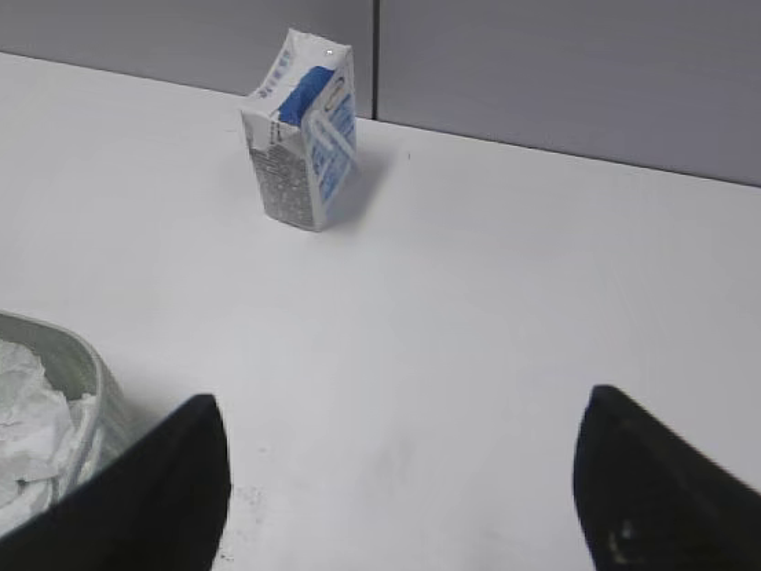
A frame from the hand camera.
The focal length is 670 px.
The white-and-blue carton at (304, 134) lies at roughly 35.2 cm from the camera.
